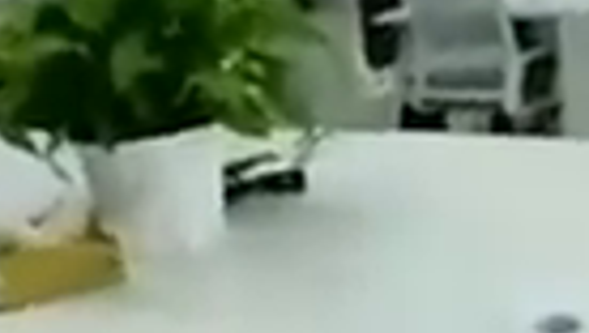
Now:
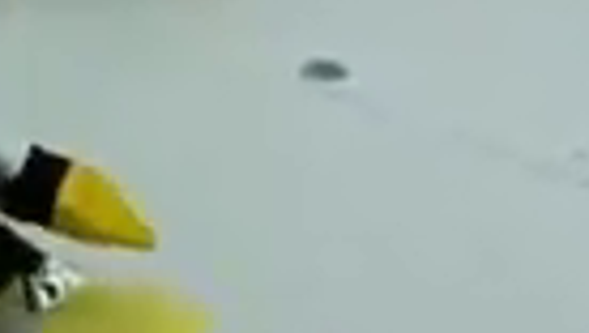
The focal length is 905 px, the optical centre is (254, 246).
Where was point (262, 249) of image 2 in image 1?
out of view
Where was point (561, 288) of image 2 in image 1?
out of view
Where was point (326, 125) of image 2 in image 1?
out of view
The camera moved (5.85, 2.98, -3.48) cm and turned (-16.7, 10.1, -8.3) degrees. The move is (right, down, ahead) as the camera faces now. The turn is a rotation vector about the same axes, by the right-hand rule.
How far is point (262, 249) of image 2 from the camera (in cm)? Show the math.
In image 1: out of view, so can't triangulate
Depth ≈ 49.7 cm
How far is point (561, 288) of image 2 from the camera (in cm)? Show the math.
In image 1: out of view, so can't triangulate
Depth ≈ 48.5 cm
